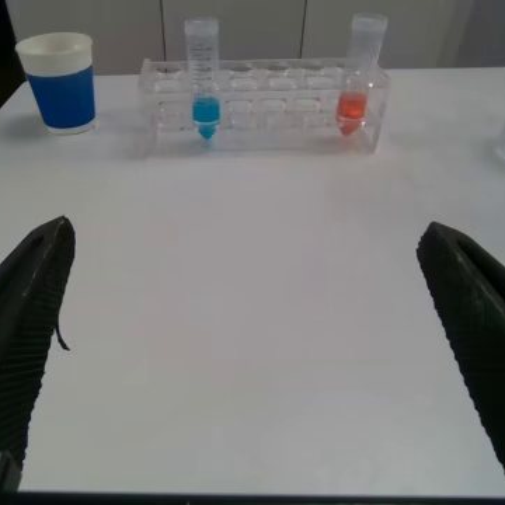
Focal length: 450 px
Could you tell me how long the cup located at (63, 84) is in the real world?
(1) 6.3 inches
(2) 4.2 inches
(2) 4.2 inches
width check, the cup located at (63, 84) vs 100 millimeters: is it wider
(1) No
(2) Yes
(1) No
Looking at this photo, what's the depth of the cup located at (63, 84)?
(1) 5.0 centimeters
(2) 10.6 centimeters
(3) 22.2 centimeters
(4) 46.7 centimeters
(4) 46.7 centimeters
